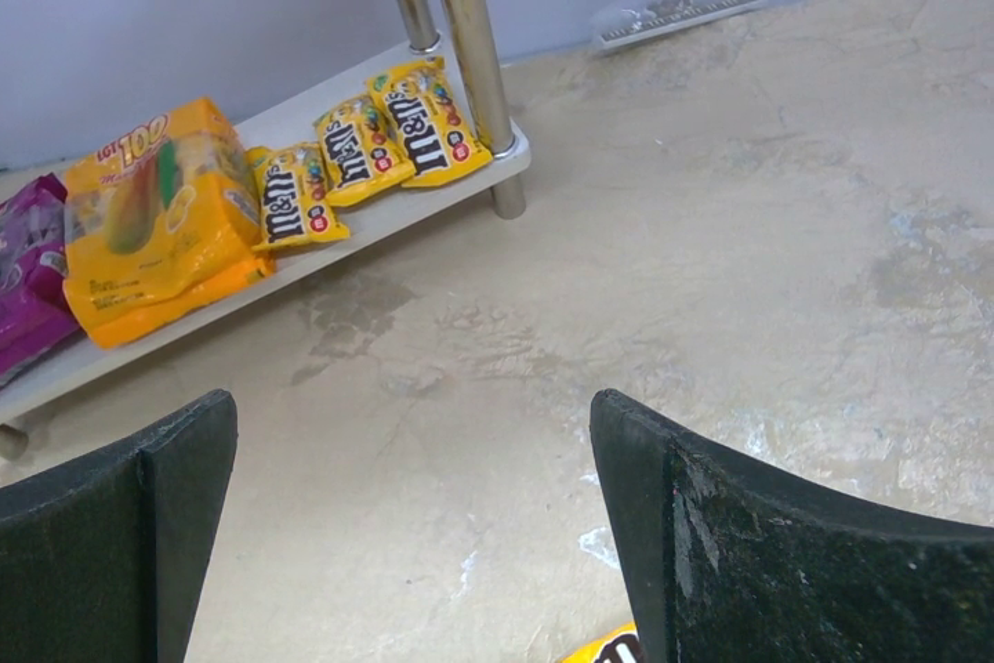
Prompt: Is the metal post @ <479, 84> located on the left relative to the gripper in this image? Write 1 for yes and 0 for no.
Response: 0

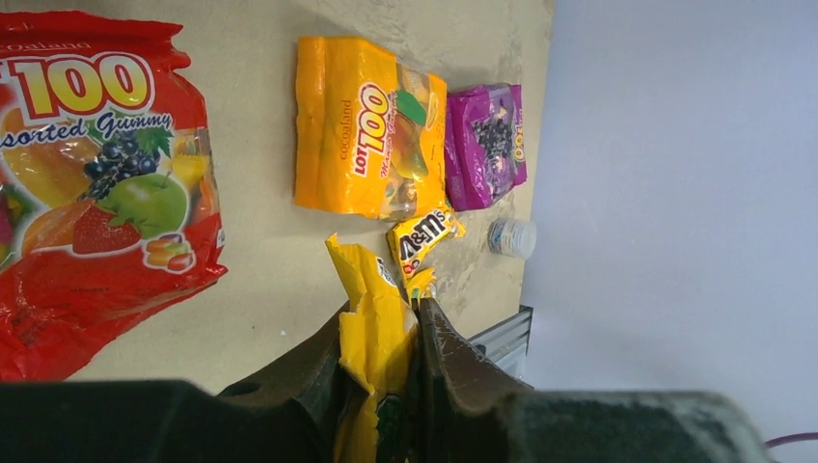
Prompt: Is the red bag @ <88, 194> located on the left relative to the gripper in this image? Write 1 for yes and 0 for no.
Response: 1

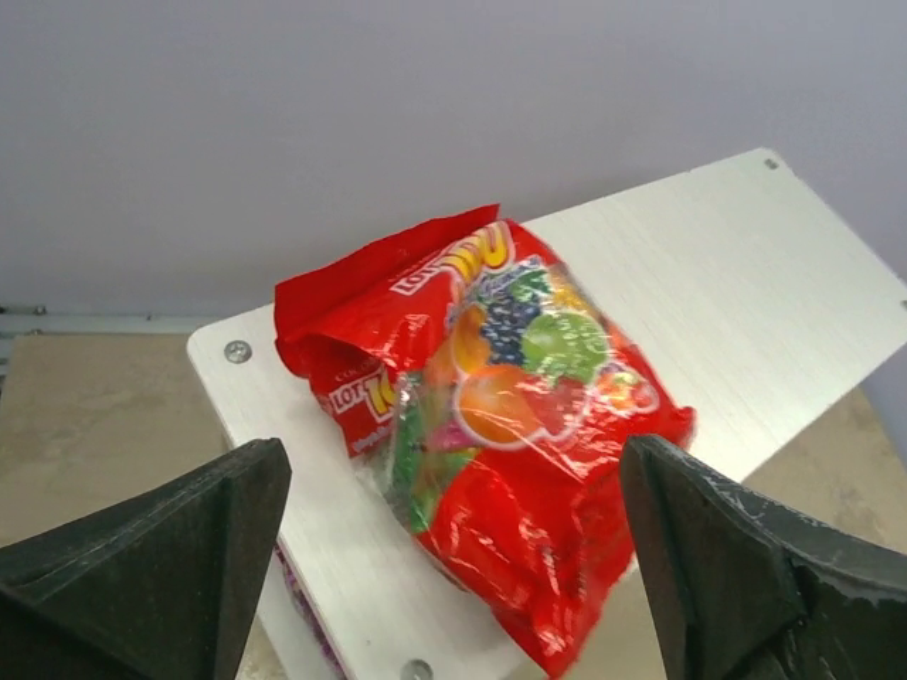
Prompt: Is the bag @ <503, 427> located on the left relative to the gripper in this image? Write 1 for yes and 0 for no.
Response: 0

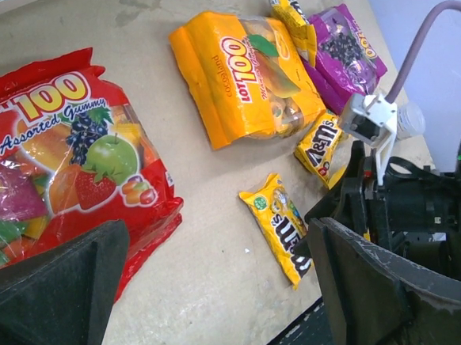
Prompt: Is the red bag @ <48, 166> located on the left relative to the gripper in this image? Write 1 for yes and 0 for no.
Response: 1

